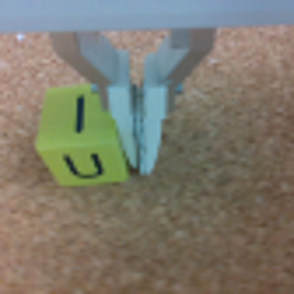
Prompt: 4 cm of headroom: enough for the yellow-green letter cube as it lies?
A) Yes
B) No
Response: A)

